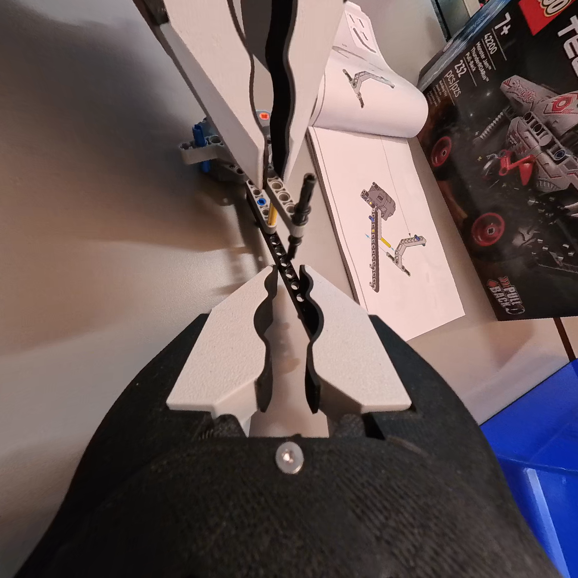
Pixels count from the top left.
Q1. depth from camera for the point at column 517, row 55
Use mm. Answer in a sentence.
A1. The point at column 517, row 55 is at a depth of 197 mm.

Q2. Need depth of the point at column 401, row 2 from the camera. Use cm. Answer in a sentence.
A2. From the viewpoint of this photo, the point at column 401, row 2 is 32.7 cm away.

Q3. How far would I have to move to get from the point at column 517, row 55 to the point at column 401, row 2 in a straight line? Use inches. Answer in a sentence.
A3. The point at column 401, row 2 lies at a distance from the point at column 517, row 55 of about 9.4 in.

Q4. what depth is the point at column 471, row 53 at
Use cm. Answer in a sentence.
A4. The range from the camera to the point at column 471, row 53 is 21.8 cm.

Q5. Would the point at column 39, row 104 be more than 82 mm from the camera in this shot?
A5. yes

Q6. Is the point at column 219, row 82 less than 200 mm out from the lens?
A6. yes

